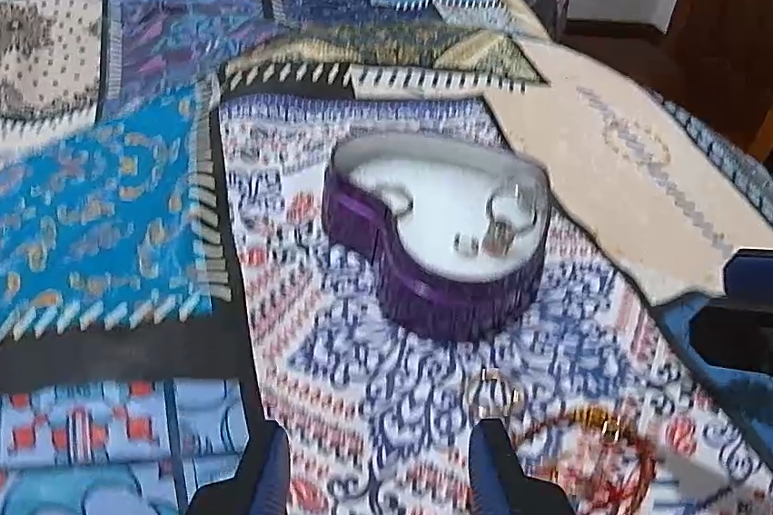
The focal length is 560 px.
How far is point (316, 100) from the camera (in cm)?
31.8
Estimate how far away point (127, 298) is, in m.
0.21
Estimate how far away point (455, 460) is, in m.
0.18
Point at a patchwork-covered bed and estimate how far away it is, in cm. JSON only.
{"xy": [90, 220], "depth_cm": 25.6}
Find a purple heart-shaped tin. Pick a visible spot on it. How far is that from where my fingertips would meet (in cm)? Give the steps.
Where the fingertips would meet: pixel (380, 441), depth ≈ 13.1 cm
Purple heart-shaped tin: pixel (441, 292), depth ≈ 19.6 cm
Ahead = object depth − fingertip depth = 19.6 − 13.1 = 6.5 cm
Right of the fingertips ≈ 2.1 cm
Down from the fingertips ≈ -3.6 cm
Straight-line distance = √(ahead² + right² + down²) = √(6.5² + 2.1² + (-3.6)²) = 7.7 cm
